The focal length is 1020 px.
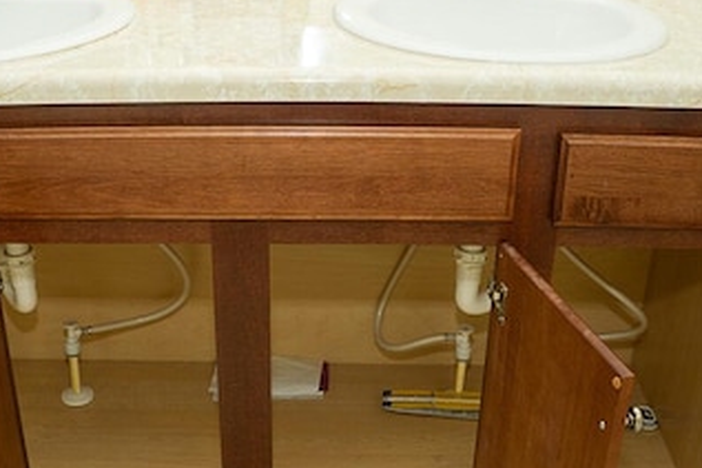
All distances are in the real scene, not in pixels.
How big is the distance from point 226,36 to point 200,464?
28.5 inches

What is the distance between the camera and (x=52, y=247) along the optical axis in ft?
6.11

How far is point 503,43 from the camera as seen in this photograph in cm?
155

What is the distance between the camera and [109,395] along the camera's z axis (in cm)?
187

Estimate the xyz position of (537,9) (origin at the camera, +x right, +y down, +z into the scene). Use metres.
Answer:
(0.28, -0.33, 1.58)

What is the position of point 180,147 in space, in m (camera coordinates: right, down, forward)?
(-0.21, -0.10, 1.24)

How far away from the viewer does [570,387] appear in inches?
44.8

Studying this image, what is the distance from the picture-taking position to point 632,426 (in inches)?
46.5

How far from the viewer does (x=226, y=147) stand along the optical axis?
49.0 inches

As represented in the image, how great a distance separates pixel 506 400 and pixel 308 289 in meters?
0.66

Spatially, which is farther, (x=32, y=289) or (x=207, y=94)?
(x=32, y=289)

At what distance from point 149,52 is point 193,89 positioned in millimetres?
115

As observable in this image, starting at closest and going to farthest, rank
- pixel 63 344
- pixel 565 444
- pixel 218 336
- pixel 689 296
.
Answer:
pixel 565 444, pixel 218 336, pixel 689 296, pixel 63 344

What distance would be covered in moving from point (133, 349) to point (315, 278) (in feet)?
1.28

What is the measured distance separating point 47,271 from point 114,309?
0.47 feet

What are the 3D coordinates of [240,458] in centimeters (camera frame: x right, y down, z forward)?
(-16, 32, 143)

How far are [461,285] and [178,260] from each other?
1.80ft

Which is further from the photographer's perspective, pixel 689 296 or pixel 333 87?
pixel 689 296

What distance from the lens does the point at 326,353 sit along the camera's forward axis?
6.47ft

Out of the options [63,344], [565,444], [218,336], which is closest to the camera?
[565,444]

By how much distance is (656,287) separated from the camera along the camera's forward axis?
1.85 meters

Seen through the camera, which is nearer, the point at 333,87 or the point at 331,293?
the point at 333,87

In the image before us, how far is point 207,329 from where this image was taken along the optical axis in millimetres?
1957
